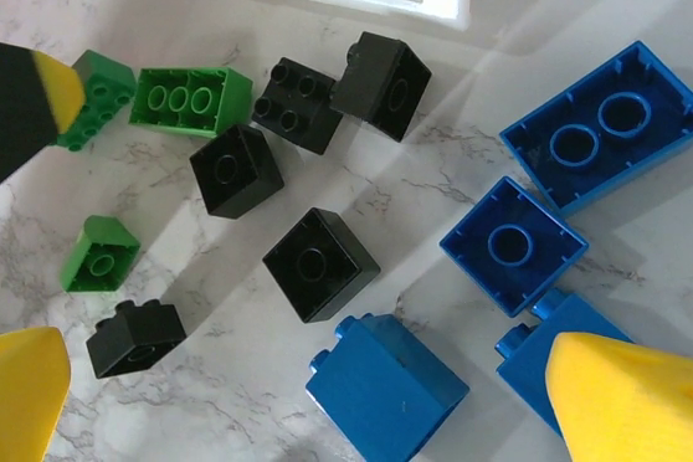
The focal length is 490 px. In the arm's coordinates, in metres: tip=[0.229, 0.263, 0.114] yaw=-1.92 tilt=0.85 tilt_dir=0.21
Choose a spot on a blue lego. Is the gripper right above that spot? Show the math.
Blue lego: at (381, 386)
Going straight down, the gripper lands at: (455, 330)
Gap right in the image ≈ -0.016 m
Gap up in the image ≈ -0.017 m
Image right, in the arm's axes = (cos(yaw), sin(yaw)) = (cos(-1.92), sin(-1.92)) = (-0.342, -0.940)
Image up, in the arm's axes = (-sin(yaw), cos(yaw)) = (0.940, -0.342)
Move = gap right · image right + gap up · image up = -0.016 · (-0.342, -0.940) + (-0.017) · (0.940, -0.342) = (-0.011, 0.021) m
Goal = tip + move = (0.229, 0.263) + (-0.011, 0.021) = (0.218, 0.284) m
Distance to move = √((-0.011)² + 0.021²) = 0.024 m
Lined up (within 0.02 m)? 0.024 ≥ 0.02, so no
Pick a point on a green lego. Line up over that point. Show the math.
Green lego: at (104, 251)
Going straight down, the gripper lands at: (455, 330)
Gap right in the image ≈ -0.176 m
Gap up in the image ≈ 0.034 m
Image right, in the arm's axes = (cos(yaw), sin(yaw)) = (cos(-1.92), sin(-1.92)) = (-0.342, -0.940)
Image up, in the arm's axes = (-sin(yaw), cos(yaw)) = (0.940, -0.342)
Move = gap right · image right + gap up · image up = -0.176 · (-0.342, -0.940) + 0.034 · (0.940, -0.342) = (0.092, 0.154) m
Goal = tip + move = (0.229, 0.263) + (0.092, 0.154) = (0.321, 0.417) m
Distance to move = √(0.092² + 0.154²) = 0.179 m
Lined up before the move (within 0.02 m)? 0.179 ≥ 0.02, so no
